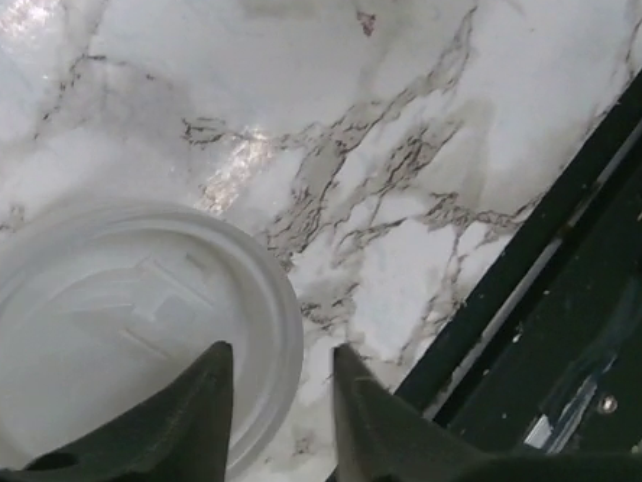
**Question:** Please estimate how far pixel (x=252, y=249) lies from pixel (x=363, y=41). I need it in m. Leave out the unit.
**Answer:** 0.080

**Question:** Estimate depth: pixel (x=563, y=297). I need it in m. Leave out the unit.
**Answer:** 0.267

**Question:** Along the viewing direction, how far away is pixel (x=489, y=365) (m)? Leave out the unit.
**Answer:** 0.252

**Question:** Pixel (x=463, y=323): more than 0.1 meters from the lens or not?
**Answer:** Yes.

**Question:** Ranking pixel (x=508, y=128) and pixel (x=252, y=249) by distance from the camera, which comes out farther?
**Answer:** pixel (x=508, y=128)

**Question:** Depth to pixel (x=58, y=322), please. I need it in m. Leave out the unit.
**Answer:** 0.161

**Question:** Give me the depth of pixel (x=363, y=41). I need it in m. Leave out the unit.
**Answer:** 0.198

